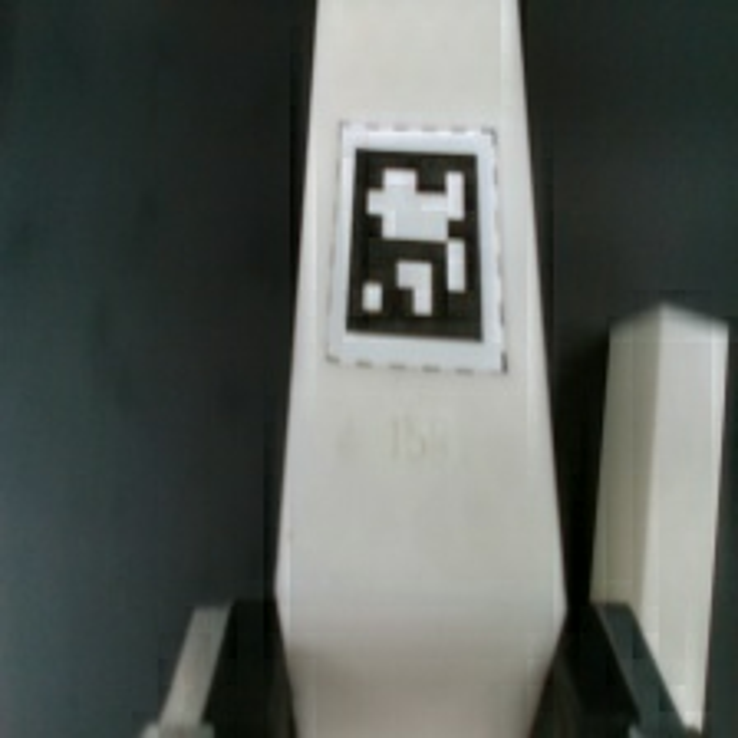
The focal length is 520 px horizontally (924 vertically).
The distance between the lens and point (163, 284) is 176 mm.
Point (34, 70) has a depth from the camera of 179 mm.
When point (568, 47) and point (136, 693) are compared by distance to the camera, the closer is point (136, 693).
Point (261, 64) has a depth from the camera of 186 mm.
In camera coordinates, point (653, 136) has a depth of 195 mm.
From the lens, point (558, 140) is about 192 mm away.
